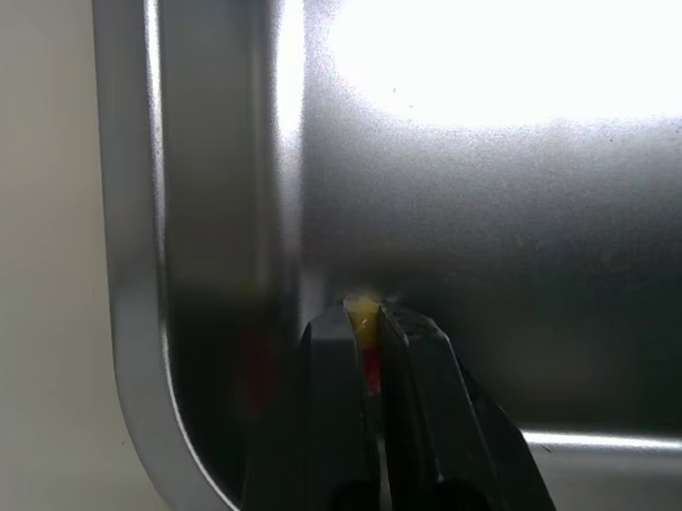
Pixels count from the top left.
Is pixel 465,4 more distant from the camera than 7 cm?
yep
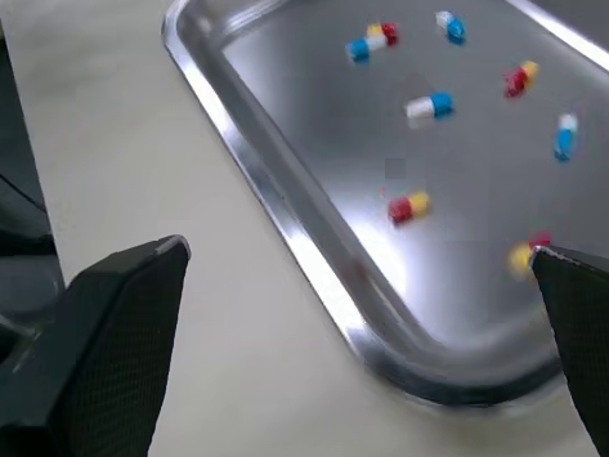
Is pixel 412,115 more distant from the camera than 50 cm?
nope
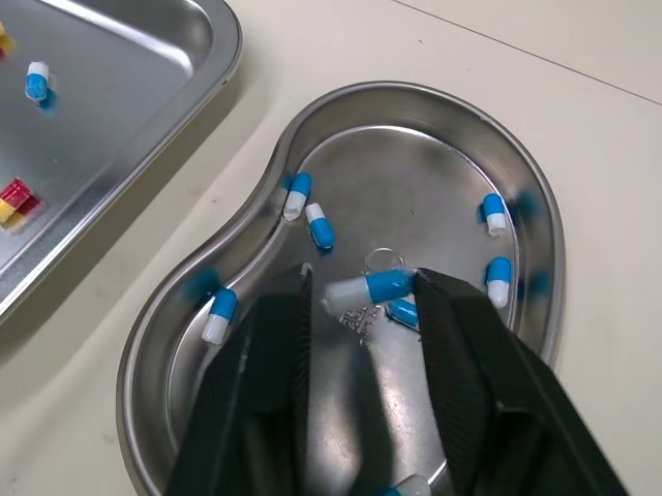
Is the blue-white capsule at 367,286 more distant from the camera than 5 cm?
yep
